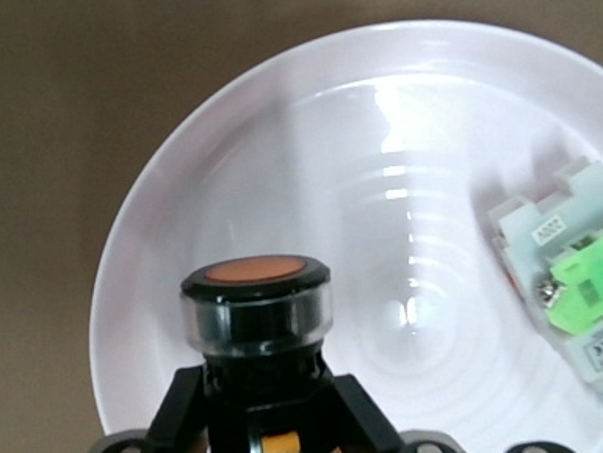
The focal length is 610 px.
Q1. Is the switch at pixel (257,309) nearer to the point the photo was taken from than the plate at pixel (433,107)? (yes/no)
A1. yes

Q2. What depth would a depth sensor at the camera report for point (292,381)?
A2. It's roughly 0.137 m from the lens.

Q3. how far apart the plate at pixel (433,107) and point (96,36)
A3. The distance is about 0.096 m.

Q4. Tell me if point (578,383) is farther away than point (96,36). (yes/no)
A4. yes

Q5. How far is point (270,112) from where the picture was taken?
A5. I'd say 0.165 m.

